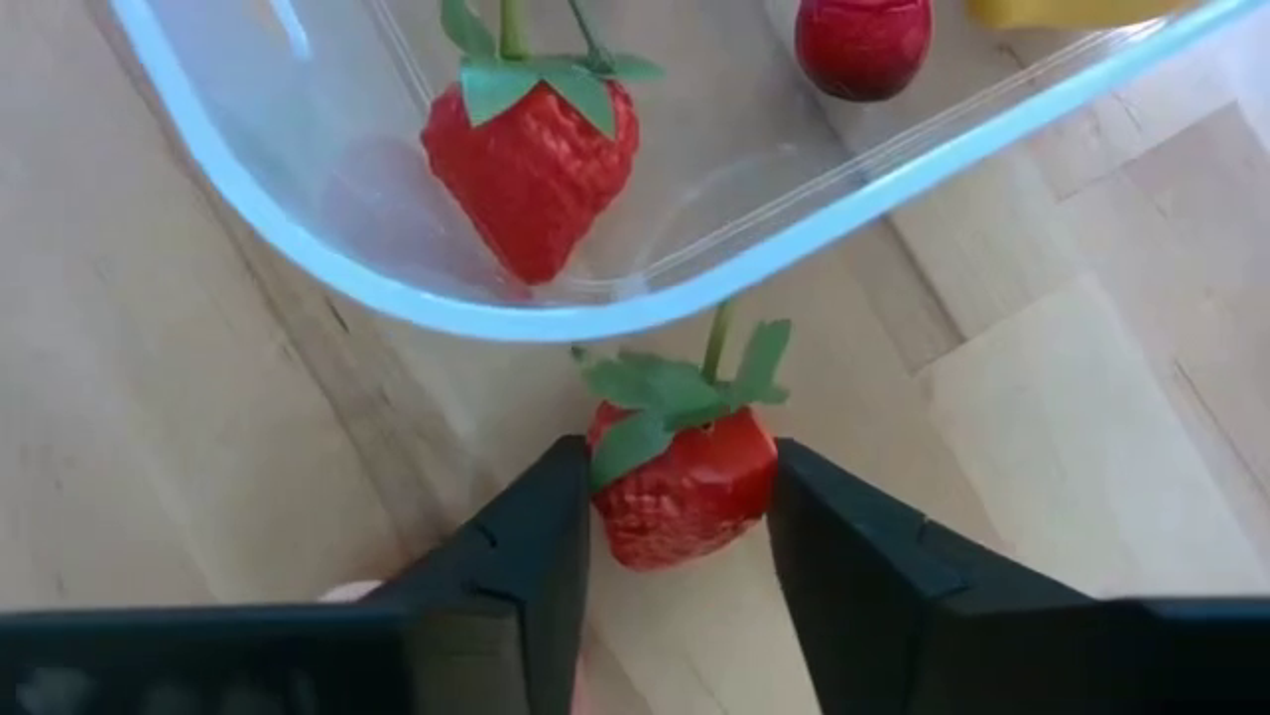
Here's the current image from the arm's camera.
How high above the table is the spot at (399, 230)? 0.0 cm
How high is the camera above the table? 12.1 cm
